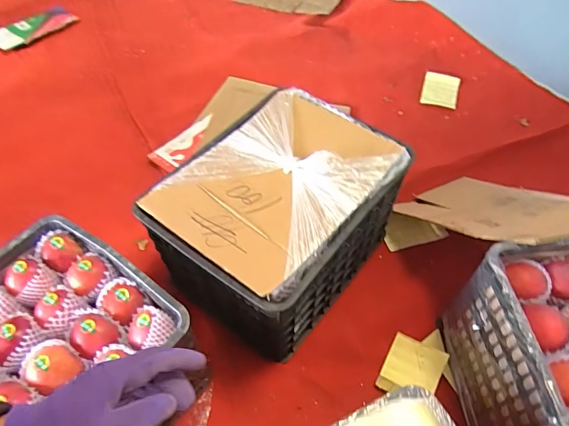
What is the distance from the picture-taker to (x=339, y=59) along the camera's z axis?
1.564 metres

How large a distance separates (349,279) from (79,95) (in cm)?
116.3

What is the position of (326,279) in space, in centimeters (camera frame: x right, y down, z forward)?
(8.7, 14.0, 83.1)

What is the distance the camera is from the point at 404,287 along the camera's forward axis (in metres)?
1.019

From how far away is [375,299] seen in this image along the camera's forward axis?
990 millimetres

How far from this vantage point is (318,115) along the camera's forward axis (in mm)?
950

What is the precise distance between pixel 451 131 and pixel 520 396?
93.1cm

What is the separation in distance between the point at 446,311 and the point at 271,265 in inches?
19.70

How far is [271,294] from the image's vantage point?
0.678m

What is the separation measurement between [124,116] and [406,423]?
134.4 cm

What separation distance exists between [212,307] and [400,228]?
55.7 cm

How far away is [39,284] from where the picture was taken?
28.23 inches

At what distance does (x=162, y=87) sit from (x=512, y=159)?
46.39 inches

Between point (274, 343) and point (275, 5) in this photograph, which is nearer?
point (274, 343)

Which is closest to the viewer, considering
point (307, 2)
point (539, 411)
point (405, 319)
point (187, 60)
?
point (539, 411)

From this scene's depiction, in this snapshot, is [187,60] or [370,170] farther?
[187,60]

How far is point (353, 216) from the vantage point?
0.784 m

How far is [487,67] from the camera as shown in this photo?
1.572m

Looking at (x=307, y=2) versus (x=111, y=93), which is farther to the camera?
(x=307, y=2)

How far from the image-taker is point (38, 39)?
1.591 metres

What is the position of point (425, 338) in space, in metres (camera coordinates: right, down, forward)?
(0.326, 0.293, 0.918)

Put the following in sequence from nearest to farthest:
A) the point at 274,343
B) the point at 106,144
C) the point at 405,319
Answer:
the point at 274,343 → the point at 405,319 → the point at 106,144

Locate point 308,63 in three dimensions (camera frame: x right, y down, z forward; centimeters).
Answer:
(9.3, -56.4, 162.2)
